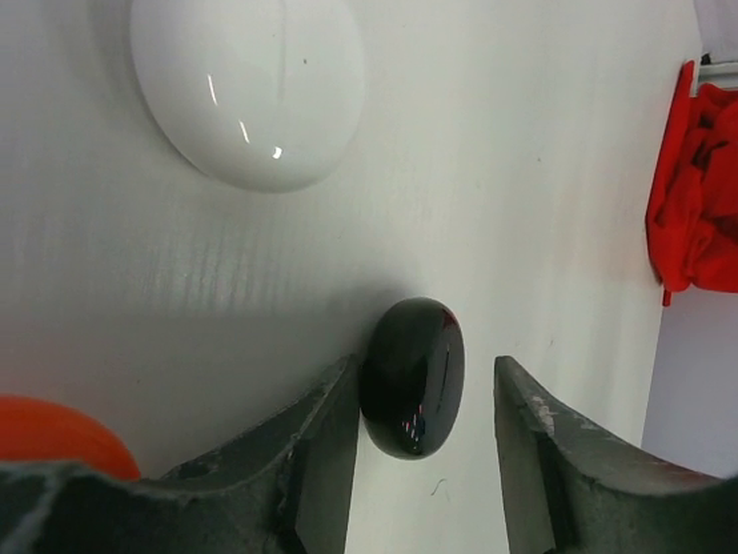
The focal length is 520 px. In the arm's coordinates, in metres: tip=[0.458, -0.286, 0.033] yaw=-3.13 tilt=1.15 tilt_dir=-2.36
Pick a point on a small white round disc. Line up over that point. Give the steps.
Small white round disc: at (249, 67)
Going straight down, the gripper lands at: (426, 366)
Offset right in the picture ~ -0.056 m
Offset up in the picture ~ 0.071 m
Picture right, in the arm's axes = (cos(yaw), sin(yaw)) = (cos(-3.13), sin(-3.13)) = (-1.000, -0.012)
Picture up, in the arm's axes = (-sin(yaw), cos(yaw)) = (0.012, -1.000)
Move = offset right * picture right + offset up * picture up = -0.056 * (-1.000, -0.012) + 0.071 * (0.012, -1.000) = (0.057, -0.070) m
Target = tip + move = (0.458, -0.286) + (0.057, -0.070) = (0.515, -0.356) m
Distance to move = sqrt(0.057**2 + (-0.070)**2) = 0.090 m
Lined up before the move (within 0.02 m)? 0.090 >= 0.02, so no
